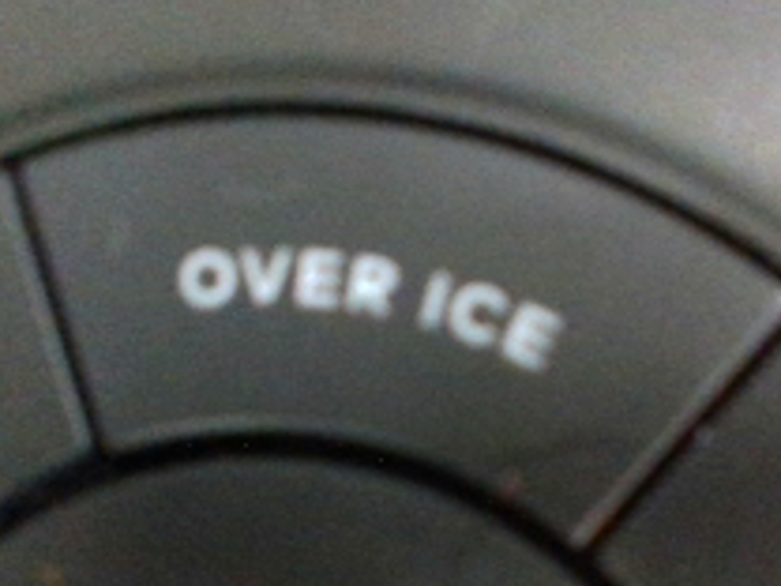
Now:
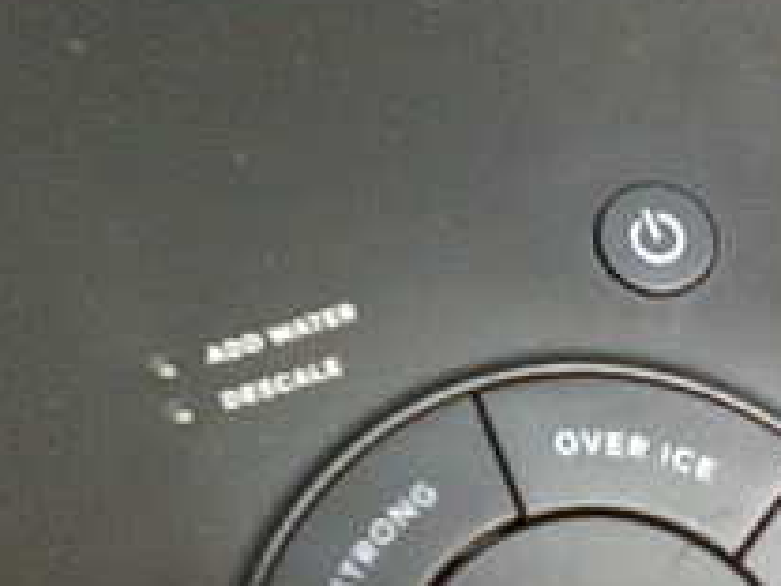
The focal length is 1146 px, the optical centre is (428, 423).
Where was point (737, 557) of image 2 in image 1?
[589, 551]
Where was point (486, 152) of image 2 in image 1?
out of view
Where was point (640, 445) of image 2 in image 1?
[377, 280]
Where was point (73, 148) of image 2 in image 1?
out of view
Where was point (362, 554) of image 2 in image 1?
out of view
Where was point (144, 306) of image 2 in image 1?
out of view
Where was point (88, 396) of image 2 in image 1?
out of view
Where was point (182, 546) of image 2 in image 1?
out of view
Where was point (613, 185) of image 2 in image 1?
out of view
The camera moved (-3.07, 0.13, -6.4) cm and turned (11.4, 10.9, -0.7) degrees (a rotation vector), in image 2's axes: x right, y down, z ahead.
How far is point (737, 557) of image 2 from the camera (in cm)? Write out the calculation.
Match in image 1: (589, 551)
Lens distortion: small
Corrected for the turn = (589, 551) rotated by (-11.4, -10.9, 0.7) degrees = (368, 790)
Shift in x = 368 - 737 = -369 px
Pixels from centre = 368 - 428 = -60 px
Depth = (focal length * move right - pixels from centre * move ahead) / shift = (1146 * (-3.07) - (-60) * (-6.4)) / (-369) = (-3518.22 - 384) / (-369) = -3902.22 / (-369) = 10.6 cm
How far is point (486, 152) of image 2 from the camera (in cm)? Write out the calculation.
Match in image 1: out of view, so can't triangulate
Depth by eye ≈ 11.7 cm
